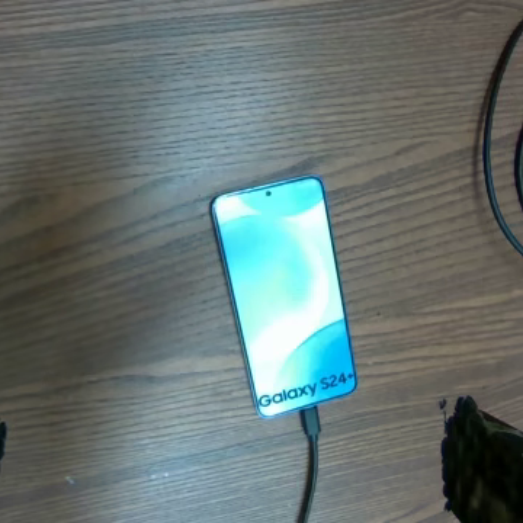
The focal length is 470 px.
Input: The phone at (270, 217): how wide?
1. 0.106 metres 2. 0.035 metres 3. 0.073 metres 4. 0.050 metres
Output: 3. 0.073 metres
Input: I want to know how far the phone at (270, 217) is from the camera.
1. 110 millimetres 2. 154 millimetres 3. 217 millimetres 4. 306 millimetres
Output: 4. 306 millimetres
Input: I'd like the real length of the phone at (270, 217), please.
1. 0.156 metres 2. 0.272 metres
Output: 1. 0.156 metres
